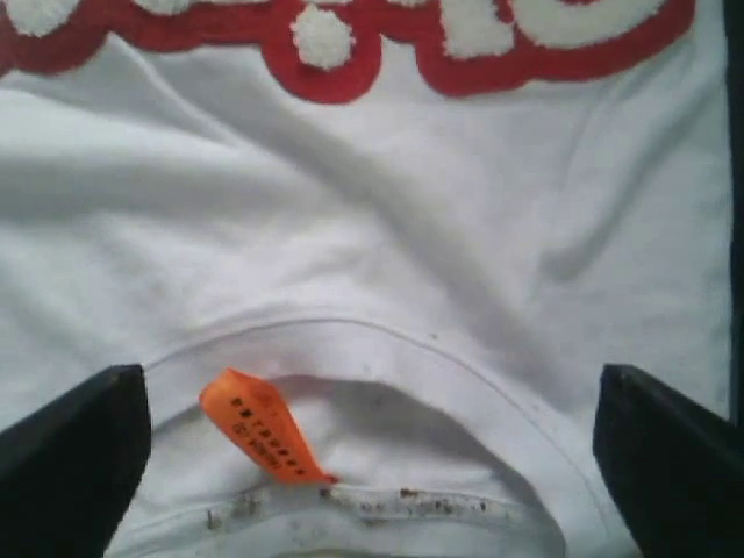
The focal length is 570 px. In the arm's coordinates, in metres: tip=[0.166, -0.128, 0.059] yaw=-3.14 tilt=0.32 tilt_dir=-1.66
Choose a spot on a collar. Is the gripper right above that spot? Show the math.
Collar: at (350, 337)
Where the gripper would land: (368, 346)
Gap right in the picture ≈ -0.005 m
Gap up in the picture ≈ 0.002 m
Picture right, in the arm's axes = (cos(yaw), sin(yaw)) = (cos(-3.14), sin(-3.14)) = (-1.000, -0.002)
Picture up, in the arm's axes = (-sin(yaw), cos(yaw)) = (0.002, -1.000)
Move = gap right × picture right + gap up × picture up = -0.005 × (-1.000, -0.002) + 0.002 × (0.002, -1.000) = (0.005, -0.002) m
New position = tip + move = (0.166, -0.128) + (0.005, -0.002) = (0.171, -0.130) m
Distance to move = √(0.005² + (-0.002)²) = 0.005 m
Lined up (within 0.02 m)? 0.005 < 0.02, so yes
